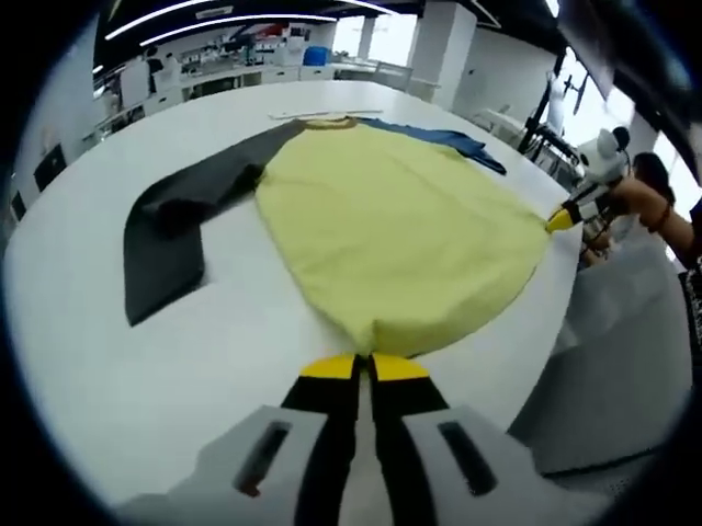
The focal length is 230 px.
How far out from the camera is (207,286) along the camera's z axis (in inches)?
5.87

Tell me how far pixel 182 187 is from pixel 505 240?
15.66 inches

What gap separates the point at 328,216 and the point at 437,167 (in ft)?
0.719

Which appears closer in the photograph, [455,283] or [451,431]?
[451,431]

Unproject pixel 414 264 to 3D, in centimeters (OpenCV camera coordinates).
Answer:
(4.4, 0.5, 19.0)

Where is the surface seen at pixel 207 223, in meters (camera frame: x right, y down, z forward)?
(-0.150, -0.035, 0.189)

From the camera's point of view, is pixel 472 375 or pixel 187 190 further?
pixel 187 190

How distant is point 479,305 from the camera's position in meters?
0.173

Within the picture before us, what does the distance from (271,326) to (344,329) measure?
0.049 meters

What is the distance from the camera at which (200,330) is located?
126mm

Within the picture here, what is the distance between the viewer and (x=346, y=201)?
9.28 inches

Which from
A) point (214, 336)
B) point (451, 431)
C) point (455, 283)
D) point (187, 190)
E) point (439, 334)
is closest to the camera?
point (451, 431)

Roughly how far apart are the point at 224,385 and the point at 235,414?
0.020 m

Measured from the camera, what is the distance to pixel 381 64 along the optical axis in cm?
206.4

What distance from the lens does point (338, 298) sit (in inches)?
6.33

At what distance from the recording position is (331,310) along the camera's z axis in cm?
15.3

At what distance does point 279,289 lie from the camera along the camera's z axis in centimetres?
16.0

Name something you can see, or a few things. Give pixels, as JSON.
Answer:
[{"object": "white desk", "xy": [99, 362]}]
